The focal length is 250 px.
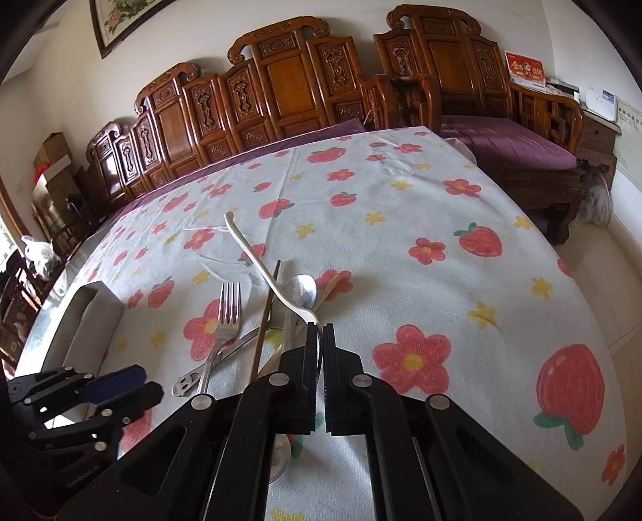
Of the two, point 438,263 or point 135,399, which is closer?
point 135,399

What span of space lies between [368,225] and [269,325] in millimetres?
151

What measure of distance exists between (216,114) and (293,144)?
1.743 feet

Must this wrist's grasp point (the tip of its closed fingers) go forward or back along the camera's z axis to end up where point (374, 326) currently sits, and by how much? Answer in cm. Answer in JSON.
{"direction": "forward", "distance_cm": 5.1}

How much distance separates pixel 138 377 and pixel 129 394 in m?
0.037

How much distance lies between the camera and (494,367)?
0.129 metres

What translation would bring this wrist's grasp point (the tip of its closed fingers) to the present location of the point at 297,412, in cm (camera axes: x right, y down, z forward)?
(-0.8, 0.7, -6.2)

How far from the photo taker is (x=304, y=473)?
0.115m

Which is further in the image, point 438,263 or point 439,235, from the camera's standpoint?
point 439,235

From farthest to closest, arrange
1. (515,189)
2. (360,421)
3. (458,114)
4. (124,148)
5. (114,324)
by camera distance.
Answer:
(124,148), (458,114), (515,189), (114,324), (360,421)

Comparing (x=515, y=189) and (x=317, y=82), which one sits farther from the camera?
(x=317, y=82)

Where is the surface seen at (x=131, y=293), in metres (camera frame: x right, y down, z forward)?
(-0.293, 0.035, 0.303)

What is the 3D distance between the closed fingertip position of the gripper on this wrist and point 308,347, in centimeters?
3.1

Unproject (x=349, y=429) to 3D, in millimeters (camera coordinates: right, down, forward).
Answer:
(10, 50, 66)

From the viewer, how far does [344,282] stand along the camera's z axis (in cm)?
21.8

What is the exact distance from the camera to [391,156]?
384 mm

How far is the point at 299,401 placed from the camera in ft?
0.234

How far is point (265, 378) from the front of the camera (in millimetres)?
78

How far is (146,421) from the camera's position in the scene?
6.10 inches

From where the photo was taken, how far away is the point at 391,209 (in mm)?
275

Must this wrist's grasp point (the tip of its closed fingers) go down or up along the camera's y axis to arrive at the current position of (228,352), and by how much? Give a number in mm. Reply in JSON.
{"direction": "down", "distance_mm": 33}

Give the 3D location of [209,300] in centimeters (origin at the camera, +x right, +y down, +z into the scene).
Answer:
(-11.8, 3.2, 24.5)

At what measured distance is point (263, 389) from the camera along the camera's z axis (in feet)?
0.238

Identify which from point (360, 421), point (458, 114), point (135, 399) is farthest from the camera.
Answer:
point (458, 114)

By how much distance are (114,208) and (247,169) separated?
1.646 metres

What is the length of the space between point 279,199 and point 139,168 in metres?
1.506

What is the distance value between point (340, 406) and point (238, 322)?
16.2 cm
